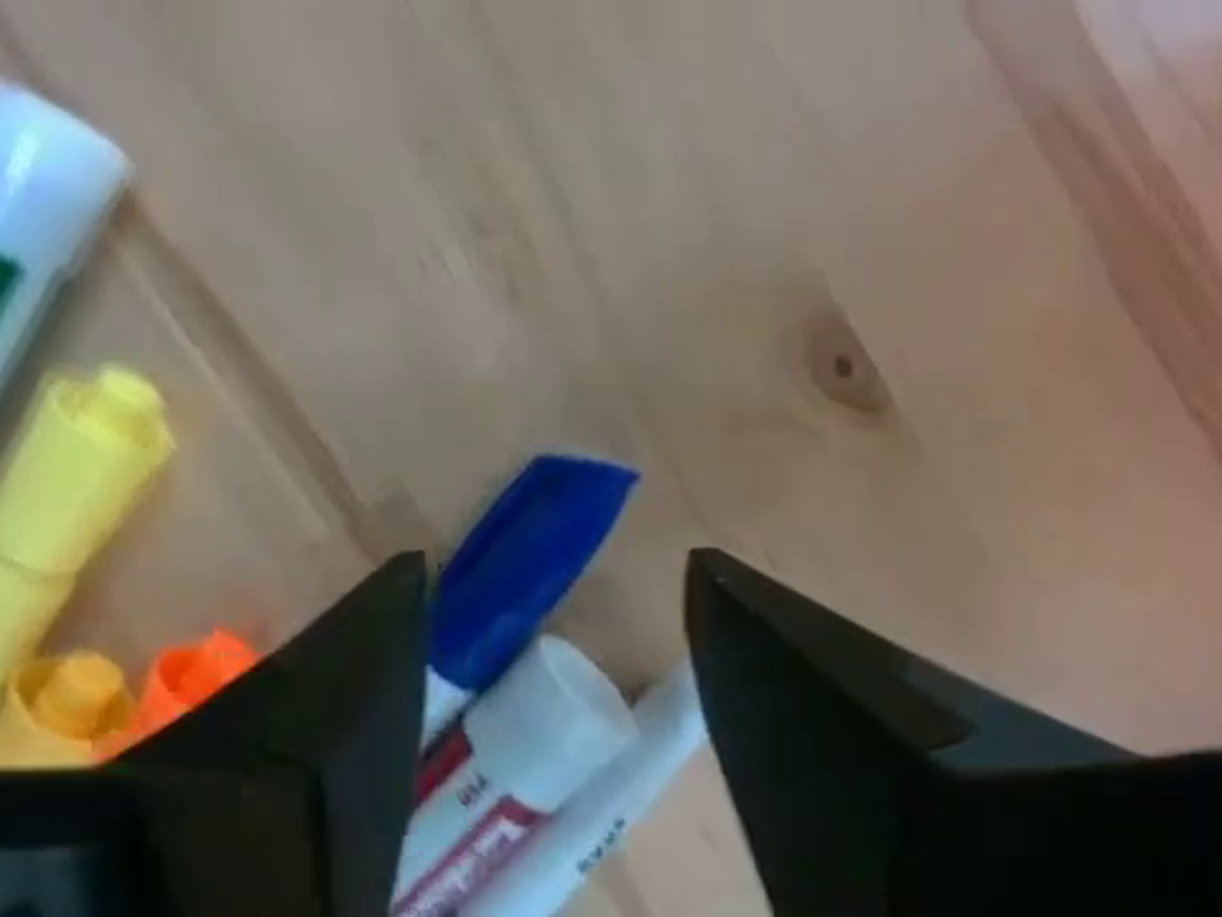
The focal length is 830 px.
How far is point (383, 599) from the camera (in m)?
0.09
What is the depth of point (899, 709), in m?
0.07
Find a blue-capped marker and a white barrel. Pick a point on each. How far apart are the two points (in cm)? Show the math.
Blue-capped marker: at (518, 561), depth ≈ 11.2 cm
White barrel: at (546, 727), depth ≈ 10.9 cm
Difference across the image ≈ 2.2 cm
Depth difference = 11.2 - 10.9 = 0.3 cm
Straight-line distance = √(difference across the image² + depth difference²) = √(2.2² + 0.3²) = 2.2 cm
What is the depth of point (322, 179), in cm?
11.7
